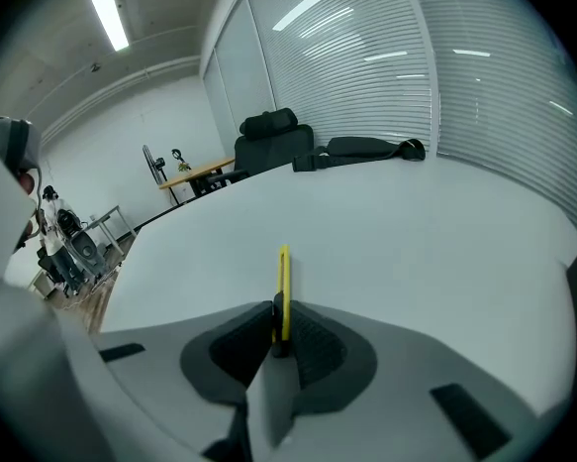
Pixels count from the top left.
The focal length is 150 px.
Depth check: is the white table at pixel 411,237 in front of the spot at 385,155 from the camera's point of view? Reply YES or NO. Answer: YES
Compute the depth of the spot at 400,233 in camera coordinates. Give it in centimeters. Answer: about 15.4 centimeters
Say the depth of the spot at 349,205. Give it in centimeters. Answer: about 22.5 centimeters
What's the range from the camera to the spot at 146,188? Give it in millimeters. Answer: about 2179 millimeters
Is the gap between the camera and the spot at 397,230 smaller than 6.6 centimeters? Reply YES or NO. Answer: NO
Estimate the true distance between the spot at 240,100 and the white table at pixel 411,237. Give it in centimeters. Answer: about 199.8 centimeters
